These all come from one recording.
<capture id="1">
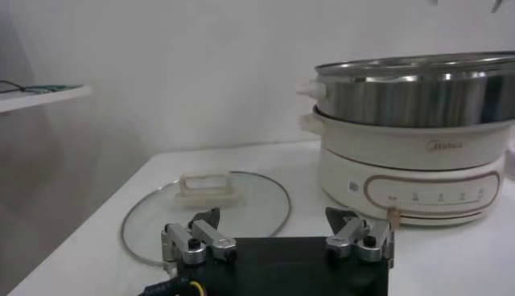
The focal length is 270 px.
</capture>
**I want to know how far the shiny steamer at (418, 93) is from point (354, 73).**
8.0 centimetres

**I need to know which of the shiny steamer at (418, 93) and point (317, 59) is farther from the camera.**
Point (317, 59)

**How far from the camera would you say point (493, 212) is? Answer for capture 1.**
39.0 centimetres

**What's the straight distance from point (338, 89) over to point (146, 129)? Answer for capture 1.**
60.4 centimetres

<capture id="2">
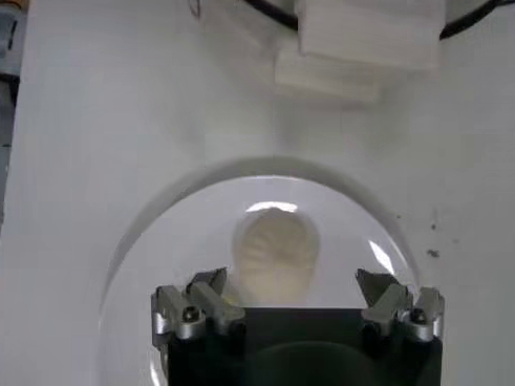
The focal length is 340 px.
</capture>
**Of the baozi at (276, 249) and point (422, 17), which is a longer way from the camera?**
The baozi at (276, 249)

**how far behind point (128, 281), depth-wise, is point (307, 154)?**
5.1 centimetres

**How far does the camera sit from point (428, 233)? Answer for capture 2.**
37.5 centimetres

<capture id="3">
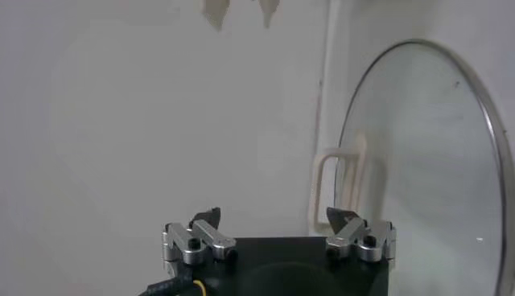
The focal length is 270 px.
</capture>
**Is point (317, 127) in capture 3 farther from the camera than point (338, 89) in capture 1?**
Yes

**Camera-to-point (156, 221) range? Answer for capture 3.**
65.1 centimetres

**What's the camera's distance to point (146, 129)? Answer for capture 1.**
77.7 centimetres

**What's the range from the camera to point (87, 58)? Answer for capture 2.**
36.7 centimetres

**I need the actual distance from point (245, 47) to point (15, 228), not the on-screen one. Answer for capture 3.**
72.0 centimetres

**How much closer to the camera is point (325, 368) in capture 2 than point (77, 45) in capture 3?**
45.0 centimetres

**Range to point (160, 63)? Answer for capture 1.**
71.7 centimetres

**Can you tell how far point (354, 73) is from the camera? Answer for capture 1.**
34.1 centimetres

